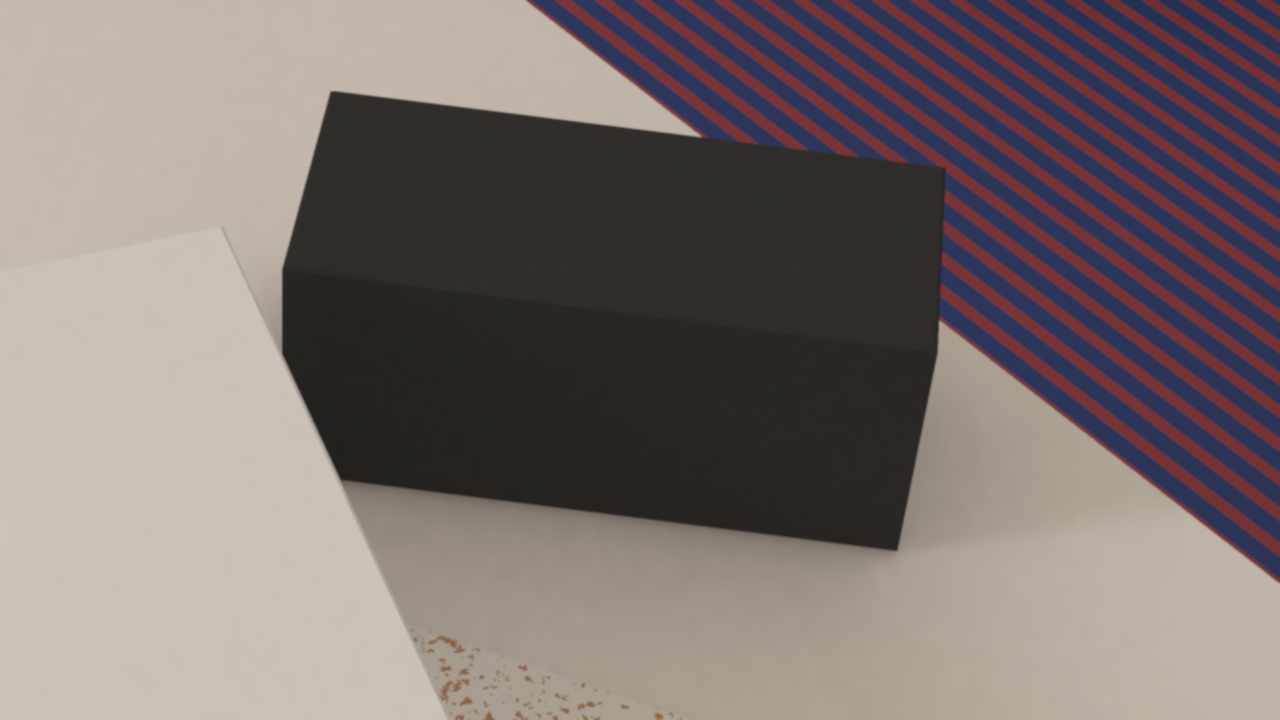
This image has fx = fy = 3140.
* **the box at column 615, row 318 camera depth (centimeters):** 63.8
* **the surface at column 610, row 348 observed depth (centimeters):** 64.4
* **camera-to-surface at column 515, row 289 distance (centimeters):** 63.8
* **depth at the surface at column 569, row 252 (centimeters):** 64.7
